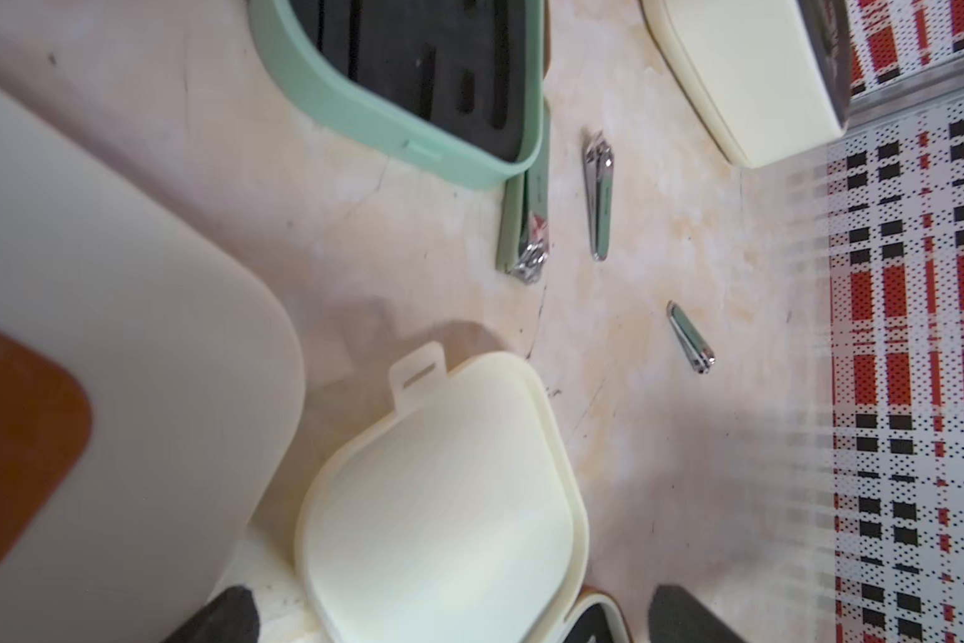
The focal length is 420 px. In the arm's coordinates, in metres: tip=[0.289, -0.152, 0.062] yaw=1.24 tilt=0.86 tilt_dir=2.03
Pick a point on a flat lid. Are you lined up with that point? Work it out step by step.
Flat lid: pixel (441, 519)
Where the gripper would land, going straight down: (354, 557)
Offset right in the picture ≈ 0.033 m
Offset up in the picture ≈ 0.006 m
Picture right, in the arm's axes = (cos(yaw), sin(yaw)) = (cos(1.24), sin(1.24)) = (0.325, 0.946)
Picture up, in the arm's axes = (-sin(yaw), cos(yaw)) = (-0.946, 0.325)
Move = offset right × picture right + offset up × picture up = 0.033 × (0.325, 0.946) + 0.006 × (-0.946, 0.325) = (0.005, 0.033) m
Goal = tip + move = (0.289, -0.152) + (0.005, 0.033) = (0.294, -0.119) m
Length of the move = √(0.005² + 0.033²) = 0.033 m
Lined up (within 0.02 m)? 0.033 ≥ 0.02, so no
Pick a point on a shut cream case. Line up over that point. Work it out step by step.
Shut cream case: pixel (764, 87)
Where the gripper would land, going straight down: (354, 557)
Offset right in the picture ≈ 0.257 m
Offset up in the picture ≈ 0.239 m
Picture right, in the arm's axes = (cos(yaw), sin(yaw)) = (cos(1.24), sin(1.24)) = (0.325, 0.946)
Picture up, in the arm's axes = (-sin(yaw), cos(yaw)) = (-0.946, 0.325)
Move = offset right × picture right + offset up × picture up = 0.257 × (0.325, 0.946) + 0.239 × (-0.946, 0.325) = (-0.143, 0.321) m
Goal = tip + move = (0.289, -0.152) + (-0.143, 0.321) = (0.146, 0.169) m
Length of the move = √((-0.143)² + 0.321²) = 0.351 m
Already lined up (within 0.02 m)? 0.351 ≥ 0.02, so no
